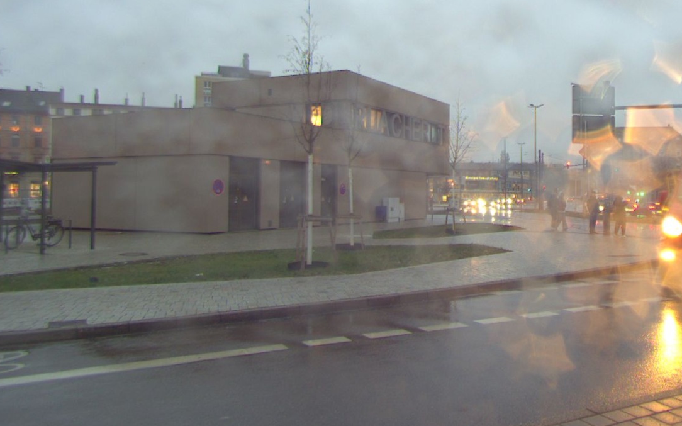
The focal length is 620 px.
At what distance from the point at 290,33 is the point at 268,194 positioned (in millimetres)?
13846

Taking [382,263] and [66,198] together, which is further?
[66,198]

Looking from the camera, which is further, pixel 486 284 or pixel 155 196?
pixel 155 196

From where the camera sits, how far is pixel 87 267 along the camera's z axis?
51.7 feet

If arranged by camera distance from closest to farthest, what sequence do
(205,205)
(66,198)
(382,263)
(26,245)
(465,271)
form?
(465,271)
(382,263)
(26,245)
(205,205)
(66,198)

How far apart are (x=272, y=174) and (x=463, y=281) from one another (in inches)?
711

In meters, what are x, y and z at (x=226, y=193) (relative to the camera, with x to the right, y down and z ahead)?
(-4.39, -0.76, 25.50)

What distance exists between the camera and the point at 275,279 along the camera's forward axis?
10513 mm

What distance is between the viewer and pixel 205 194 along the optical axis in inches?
946

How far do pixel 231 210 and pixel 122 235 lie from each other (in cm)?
435

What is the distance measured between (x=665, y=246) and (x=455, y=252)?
21.2 ft

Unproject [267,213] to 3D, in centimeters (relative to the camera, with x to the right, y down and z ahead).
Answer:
(-298, -2, 2680)

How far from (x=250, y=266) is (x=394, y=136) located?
23451mm

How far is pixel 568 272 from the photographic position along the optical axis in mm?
11024

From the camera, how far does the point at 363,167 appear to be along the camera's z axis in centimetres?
3298

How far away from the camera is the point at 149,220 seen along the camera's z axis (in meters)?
25.5

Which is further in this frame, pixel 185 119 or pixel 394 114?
pixel 394 114

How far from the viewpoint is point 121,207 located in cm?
2653

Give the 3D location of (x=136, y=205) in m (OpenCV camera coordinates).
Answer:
(-7.89, -0.33, 25.94)

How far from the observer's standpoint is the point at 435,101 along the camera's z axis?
40.5 metres

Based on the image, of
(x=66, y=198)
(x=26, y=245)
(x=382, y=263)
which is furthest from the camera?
(x=66, y=198)

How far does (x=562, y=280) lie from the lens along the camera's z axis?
998 centimetres

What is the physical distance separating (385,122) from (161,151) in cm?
1389
